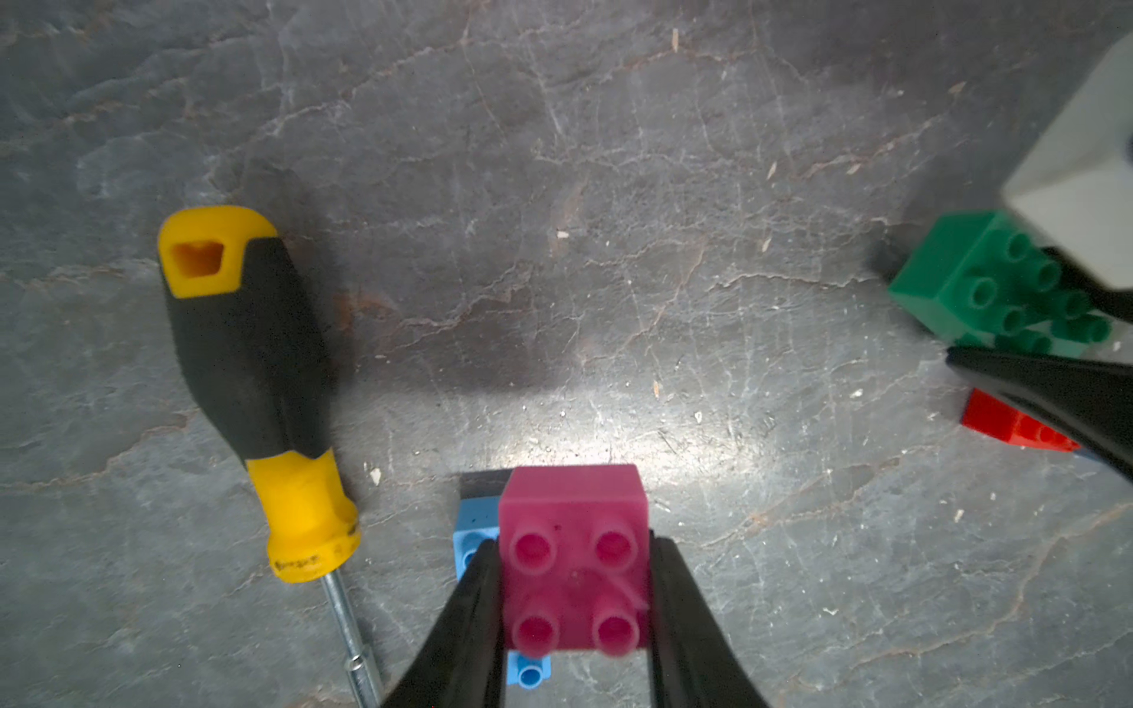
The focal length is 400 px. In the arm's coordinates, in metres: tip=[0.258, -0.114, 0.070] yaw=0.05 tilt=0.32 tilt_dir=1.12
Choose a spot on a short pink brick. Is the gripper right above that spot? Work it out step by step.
Short pink brick: pixel (573, 553)
Going straight down, the gripper lands at: (571, 568)
Offset right in the image ≈ -0.001 m
Offset up in the image ≈ 0.012 m
Image right, in the arm's axes = (cos(yaw), sin(yaw)) = (cos(0.05), sin(0.05)) = (0.999, 0.050)
Image up, in the arm's axes = (-sin(yaw), cos(yaw)) = (-0.050, 0.999)
Move = offset right × image right + offset up × image up = -0.001 × (0.999, 0.050) + 0.012 × (-0.050, 0.999) = (-0.002, 0.012) m
New position = tip + move = (0.258, -0.114) + (-0.002, 0.012) = (0.256, -0.102) m
Length of the move = √((-0.002)² + 0.012²) = 0.012 m
Lined up (within 0.02 m)? 0.012 < 0.02, so yes
